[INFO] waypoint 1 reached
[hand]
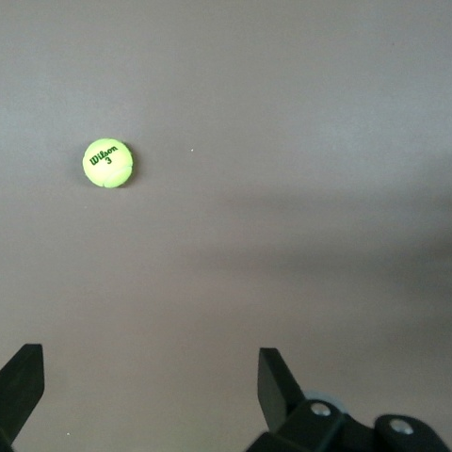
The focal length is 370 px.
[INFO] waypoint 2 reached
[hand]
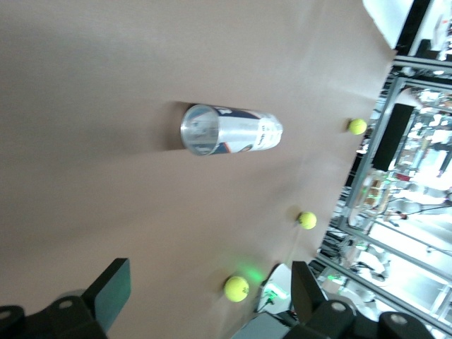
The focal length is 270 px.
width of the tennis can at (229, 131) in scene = 6.8 cm
